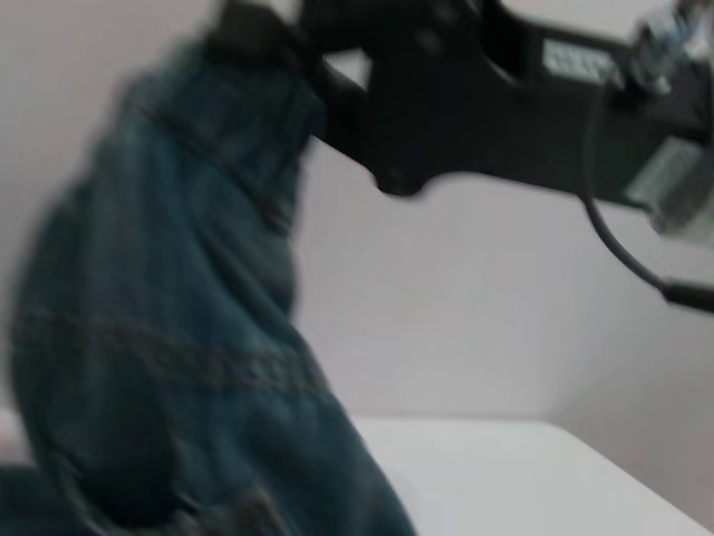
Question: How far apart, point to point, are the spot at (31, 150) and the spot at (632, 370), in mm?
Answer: About 582 millimetres.

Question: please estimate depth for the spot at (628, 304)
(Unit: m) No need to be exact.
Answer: About 0.65 metres.

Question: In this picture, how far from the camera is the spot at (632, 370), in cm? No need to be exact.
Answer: About 69 centimetres.

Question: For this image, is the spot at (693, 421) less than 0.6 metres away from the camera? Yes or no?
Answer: No.

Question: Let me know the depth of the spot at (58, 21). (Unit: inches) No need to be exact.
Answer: About 14 inches.

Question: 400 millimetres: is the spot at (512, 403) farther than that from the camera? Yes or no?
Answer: Yes.

